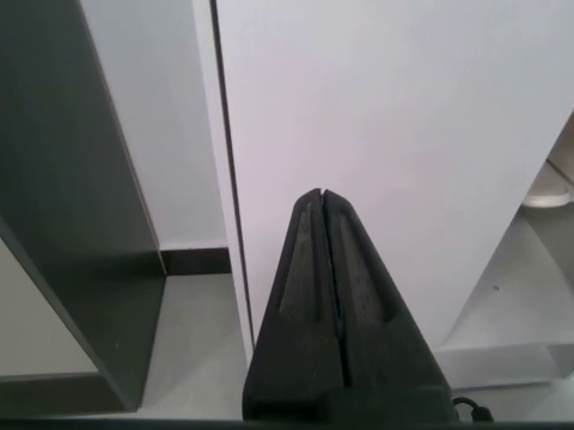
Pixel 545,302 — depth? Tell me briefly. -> It's about 57.2 centimetres away.
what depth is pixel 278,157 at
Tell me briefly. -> Looks like 27.8 centimetres.
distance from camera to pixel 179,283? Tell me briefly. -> The depth is 77.4 centimetres.
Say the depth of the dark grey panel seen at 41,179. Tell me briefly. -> Its depth is about 37.2 centimetres.
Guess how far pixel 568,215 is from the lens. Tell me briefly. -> Close to 59.0 centimetres.
